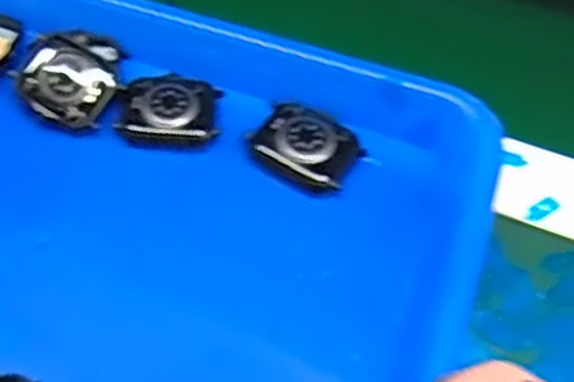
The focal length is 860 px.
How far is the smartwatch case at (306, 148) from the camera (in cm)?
37.9
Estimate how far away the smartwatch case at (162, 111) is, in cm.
39.4
